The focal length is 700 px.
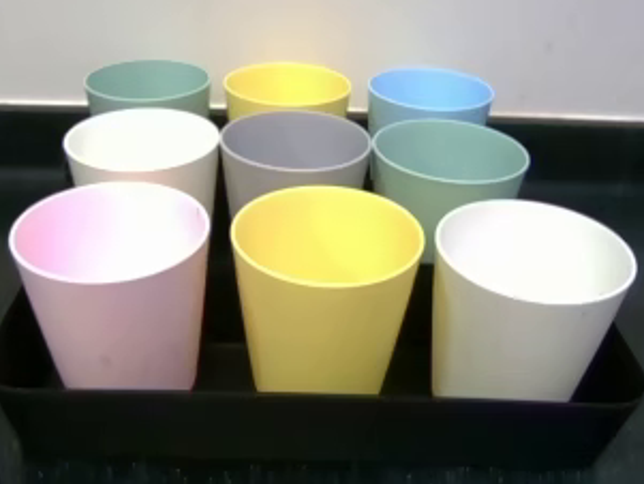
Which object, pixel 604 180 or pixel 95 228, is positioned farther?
pixel 604 180

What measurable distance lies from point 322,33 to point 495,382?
30.4 centimetres

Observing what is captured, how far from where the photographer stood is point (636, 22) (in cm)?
50.4

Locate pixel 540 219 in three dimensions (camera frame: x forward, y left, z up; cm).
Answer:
(29.5, -9.1, 0.9)

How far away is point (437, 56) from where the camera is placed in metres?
0.503

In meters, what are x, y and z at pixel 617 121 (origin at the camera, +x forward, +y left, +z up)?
(0.526, -0.218, 0.089)

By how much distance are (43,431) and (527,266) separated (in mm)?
210

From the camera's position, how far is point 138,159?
0.359 metres

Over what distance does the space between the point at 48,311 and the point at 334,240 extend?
0.121m

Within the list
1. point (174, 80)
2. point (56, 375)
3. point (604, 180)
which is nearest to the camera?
point (56, 375)

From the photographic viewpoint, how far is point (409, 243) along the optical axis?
0.275 m

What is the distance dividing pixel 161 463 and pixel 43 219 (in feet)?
0.358

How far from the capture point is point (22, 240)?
0.844 ft

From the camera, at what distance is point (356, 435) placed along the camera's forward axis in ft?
0.894

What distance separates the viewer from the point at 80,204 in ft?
0.925

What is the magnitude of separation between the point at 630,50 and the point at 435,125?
9.00 inches

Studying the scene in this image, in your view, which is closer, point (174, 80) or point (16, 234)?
point (16, 234)

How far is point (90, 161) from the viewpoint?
1.138 feet

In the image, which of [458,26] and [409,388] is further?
[458,26]

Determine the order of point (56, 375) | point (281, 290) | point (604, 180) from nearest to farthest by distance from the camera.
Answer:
point (281, 290), point (56, 375), point (604, 180)

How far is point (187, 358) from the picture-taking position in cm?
28.3

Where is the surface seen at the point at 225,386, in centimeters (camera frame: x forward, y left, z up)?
(31.9, 4.5, -6.7)

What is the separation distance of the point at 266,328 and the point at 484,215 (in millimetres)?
104
